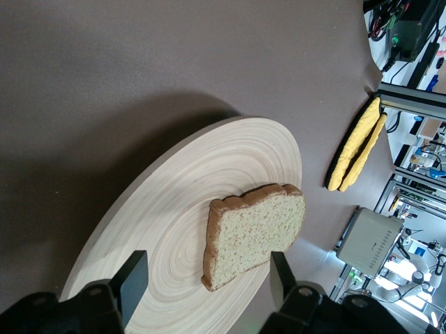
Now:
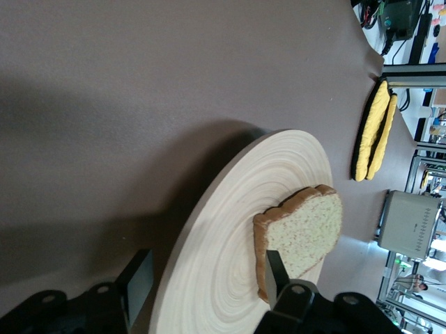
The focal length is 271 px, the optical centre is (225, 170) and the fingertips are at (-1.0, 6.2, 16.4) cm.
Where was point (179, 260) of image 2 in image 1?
[110, 227]
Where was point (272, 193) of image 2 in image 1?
[235, 181]
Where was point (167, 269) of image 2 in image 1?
[94, 234]
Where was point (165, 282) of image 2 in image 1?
[89, 248]
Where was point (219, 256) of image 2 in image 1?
[164, 233]
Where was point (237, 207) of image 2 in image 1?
[193, 187]
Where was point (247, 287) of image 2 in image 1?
[191, 270]
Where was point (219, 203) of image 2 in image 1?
[171, 177]
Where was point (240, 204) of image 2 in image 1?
[198, 184]
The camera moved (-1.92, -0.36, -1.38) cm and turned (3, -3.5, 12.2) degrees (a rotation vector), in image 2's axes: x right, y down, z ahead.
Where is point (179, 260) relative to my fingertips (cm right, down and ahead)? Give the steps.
In image 1: (110, 227)
Lens distortion: small
Without the rotation = (110, 227) rotated by (-3, 3.5, -12.2) degrees = (143, 262)
Parallax in x = 143 − 179 = -36 px
Pixels from centre = 143 − 225 = -82 px
Depth = (focal length × move right − pixels from centre × move ahead) / parallax = (271 × (-1.92) − (-82) × (-1.38)) / (-36) = (-520.32 − 113.16) / (-36) = -633.48 / (-36) = 17.6 cm
Right of the camera = (x − centre x) × depth / focal length = (179 − 225) × 17.6 / 271 = -3.0 cm
Down from the camera = (y − centre y) × depth / focal length = (260 − 170) × 17.6 / 271 = 5.8 cm
From the fingertips = (right, down, depth) − fingertips = (-3.0, 5.8, 17.6) − (-1.0, 6.2, 16.4) = (-2.0, -0.4, 1.2) cm
Would the fingertips close on that exact spot? maybe
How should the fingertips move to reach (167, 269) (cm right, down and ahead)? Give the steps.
In image 1: (94, 234)
Lens distortion: small
Without the rotation = (94, 234) rotated by (-3, 3.5, -12.2) degrees = (129, 272)
Parallax in x = 129 − 167 = -38 px
Pixels from centre = 129 − 225 = -96 px
Depth = (focal length × move right − pixels from centre × move ahead) / parallax = (271 × (-1.92) − (-96) × (-1.38)) / (-38) = (-520.32 − 132.48) / (-38) = -652.8 / (-38) = 17.2 cm
Right of the camera = (x − centre x) × depth / focal length = (167 − 225) × 17.2 / 271 = -3.7 cm
Down from the camera = (y − centre y) × depth / focal length = (269 − 170) × 17.2 / 271 = 6.3 cm
From the fingertips = (right, down, depth) − fingertips = (-3.7, 6.3, 17.2) − (-1.0, 6.2, 16.4) = (-2.7, 0.1, 0.8) cm
Would the fingertips close on that exact spot? maybe
